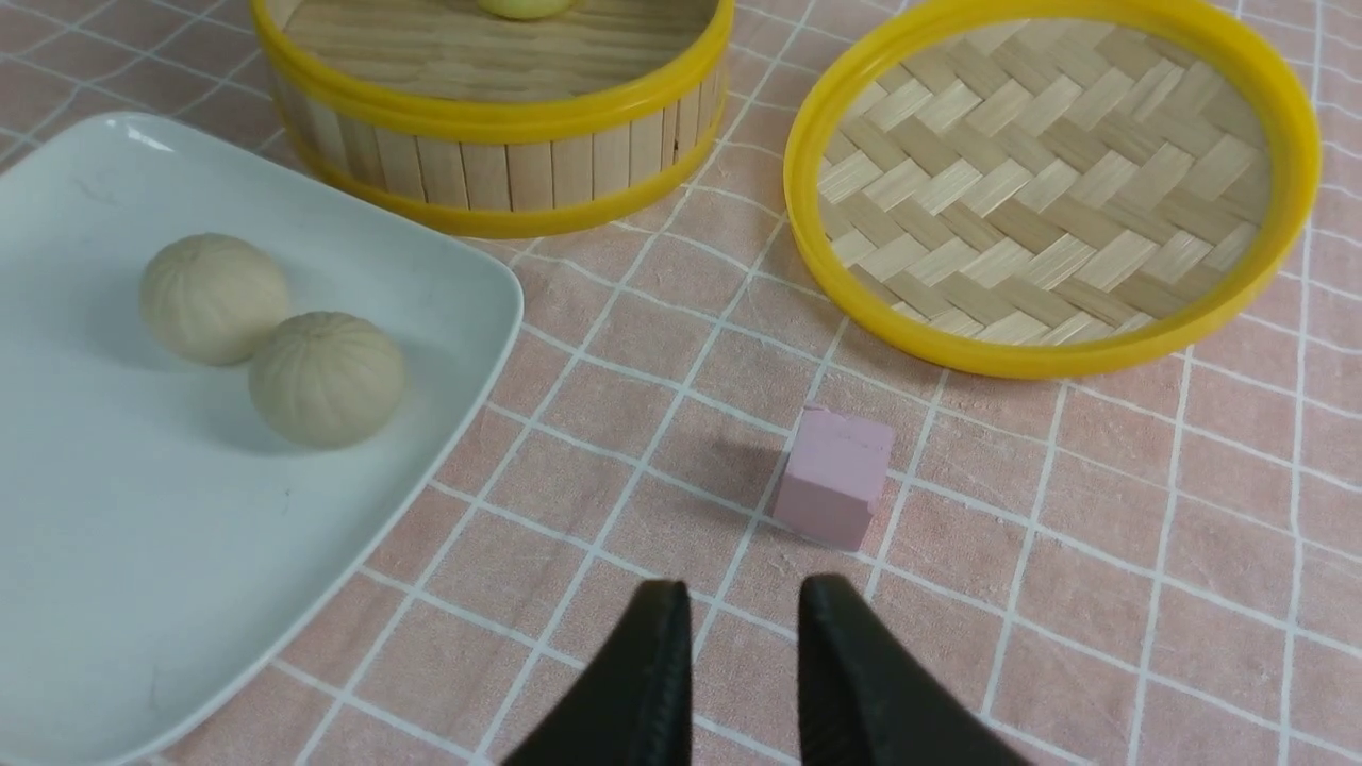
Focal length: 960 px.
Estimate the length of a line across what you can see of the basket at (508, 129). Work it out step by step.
Real size ≈ 20.5 cm
Edges: (282, 119), (720, 119)
Size in the image = 720 - 282 = 438 px
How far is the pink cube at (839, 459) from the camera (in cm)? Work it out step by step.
Real size ≈ 4.7 cm
Edges: (815, 539), (853, 416)
Size in the image = √((853 - 815)² + (539 - 416)²) = 129 px
Depth = focal length × real size / size in the image = 960 × 4.7 / 129 = 35.0 cm
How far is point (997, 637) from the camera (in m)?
0.341
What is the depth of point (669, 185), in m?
0.470
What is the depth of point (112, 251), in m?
0.415
